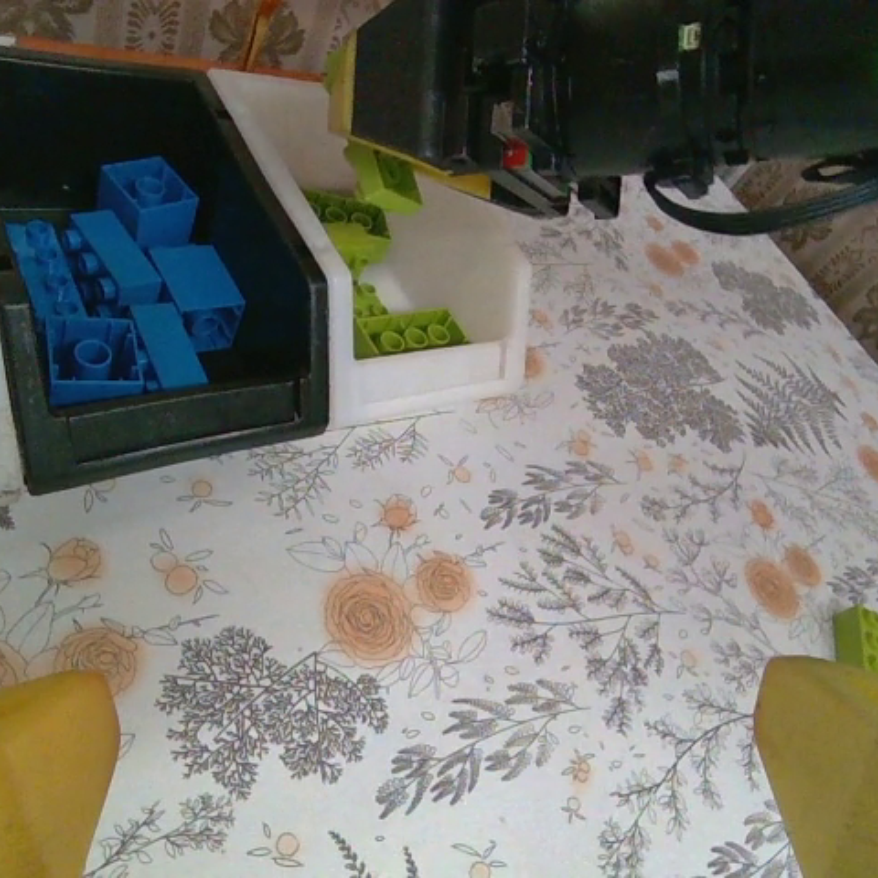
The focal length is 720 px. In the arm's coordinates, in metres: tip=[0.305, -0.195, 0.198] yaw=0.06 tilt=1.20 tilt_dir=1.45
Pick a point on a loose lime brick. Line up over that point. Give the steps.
Loose lime brick: at (873, 641)
Spot straight below the gripper: below the image
Gap right in the image ≈ 0.347 m
Gap up in the image ≈ 0.136 m
Image right, in the arm's axes = (cos(yaw), sin(yaw)) = (cos(0.06), sin(0.06)) = (0.998, 0.060)
Image up, in the arm's axes = (-sin(yaw), cos(yaw)) = (-0.060, 0.998)
Move = gap right · image right + gap up · image up = 0.347 · (0.998, 0.060) + 0.136 · (-0.060, 0.998) = (0.338, 0.157) m
Target = tip + move = (0.305, -0.195) + (0.338, 0.157) = (0.643, -0.038) m
Length of the move = √(0.338² + 0.157²) = 0.373 m
Lined up already (within 0.02 m)? 0.373 ≥ 0.02, so no
